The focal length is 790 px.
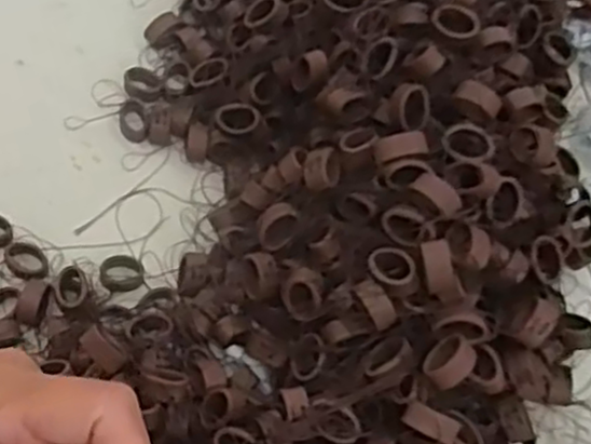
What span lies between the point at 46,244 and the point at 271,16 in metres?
0.155

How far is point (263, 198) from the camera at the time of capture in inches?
14.16

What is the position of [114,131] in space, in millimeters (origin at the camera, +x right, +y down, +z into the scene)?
(-92, -46, 395)

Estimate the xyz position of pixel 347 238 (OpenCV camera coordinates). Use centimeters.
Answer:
(2.0, 0.7, 34.0)

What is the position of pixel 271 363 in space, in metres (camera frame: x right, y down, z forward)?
(-0.011, 0.061, 0.341)

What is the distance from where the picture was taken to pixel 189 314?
349mm

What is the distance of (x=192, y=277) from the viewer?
35.8cm

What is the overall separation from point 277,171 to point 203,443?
0.122 meters

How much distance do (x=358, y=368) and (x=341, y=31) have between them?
0.161 m

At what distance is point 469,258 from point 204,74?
0.530ft

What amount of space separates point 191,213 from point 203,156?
31 millimetres

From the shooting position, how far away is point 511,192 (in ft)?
1.166

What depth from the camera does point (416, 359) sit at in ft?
1.068

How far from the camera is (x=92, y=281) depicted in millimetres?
353

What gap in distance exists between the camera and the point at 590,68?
1.535 feet

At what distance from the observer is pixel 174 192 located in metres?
0.391

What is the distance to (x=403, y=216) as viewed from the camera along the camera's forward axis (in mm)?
332
